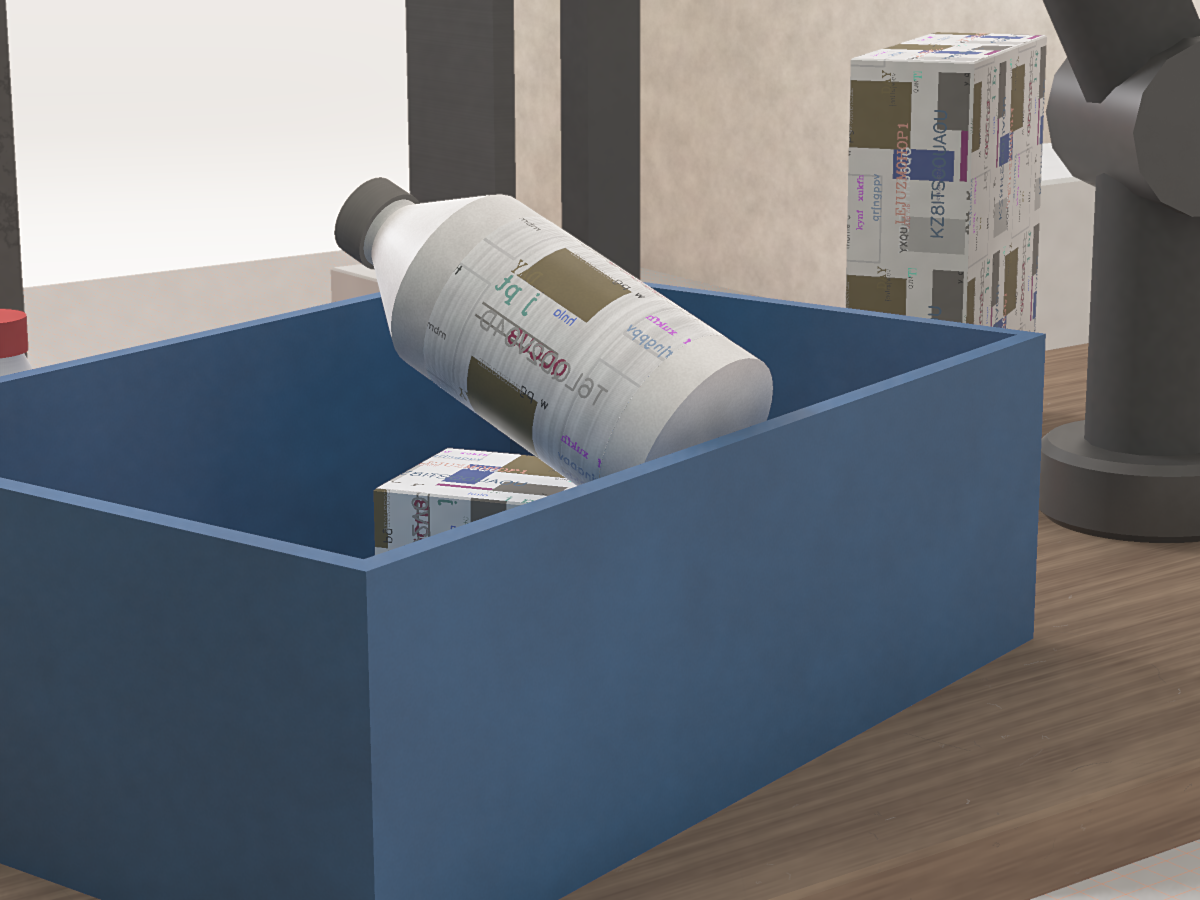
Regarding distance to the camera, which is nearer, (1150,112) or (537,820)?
(537,820)

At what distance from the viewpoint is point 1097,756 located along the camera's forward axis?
849 mm

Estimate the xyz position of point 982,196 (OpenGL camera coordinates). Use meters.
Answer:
(0.181, 0.120, -1.191)

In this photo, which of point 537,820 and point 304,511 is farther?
point 304,511

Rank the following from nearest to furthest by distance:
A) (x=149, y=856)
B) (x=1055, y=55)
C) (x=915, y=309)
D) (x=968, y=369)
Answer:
(x=149, y=856) → (x=968, y=369) → (x=915, y=309) → (x=1055, y=55)

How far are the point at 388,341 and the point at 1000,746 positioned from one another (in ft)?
1.033

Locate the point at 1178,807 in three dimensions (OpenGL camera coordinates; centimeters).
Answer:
(19.4, -12.0, -84.2)

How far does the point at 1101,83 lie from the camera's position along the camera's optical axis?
107.3 centimetres

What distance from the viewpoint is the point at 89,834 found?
0.736 m

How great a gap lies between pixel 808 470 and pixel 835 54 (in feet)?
14.849

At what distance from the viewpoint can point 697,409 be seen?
2.617 feet

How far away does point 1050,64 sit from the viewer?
4.740 m

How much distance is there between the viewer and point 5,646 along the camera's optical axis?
2.435ft

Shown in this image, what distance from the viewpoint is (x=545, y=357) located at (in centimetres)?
80.9

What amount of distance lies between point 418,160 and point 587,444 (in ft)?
9.530

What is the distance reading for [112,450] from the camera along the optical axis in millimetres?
912

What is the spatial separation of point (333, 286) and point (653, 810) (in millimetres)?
3704

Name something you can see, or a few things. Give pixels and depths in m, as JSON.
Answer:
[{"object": "box", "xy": [947, 178], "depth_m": 1.170}]
